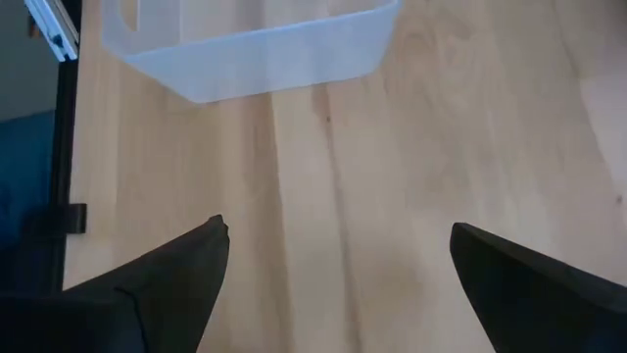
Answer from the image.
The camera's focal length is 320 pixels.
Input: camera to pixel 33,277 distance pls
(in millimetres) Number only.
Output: 254
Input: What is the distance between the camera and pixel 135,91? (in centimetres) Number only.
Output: 28.0
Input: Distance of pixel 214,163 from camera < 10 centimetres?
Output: No
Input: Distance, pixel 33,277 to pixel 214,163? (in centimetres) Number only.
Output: 17.3
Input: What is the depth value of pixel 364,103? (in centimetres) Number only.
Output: 24.8
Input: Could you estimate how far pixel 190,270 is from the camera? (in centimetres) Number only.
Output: 7.7
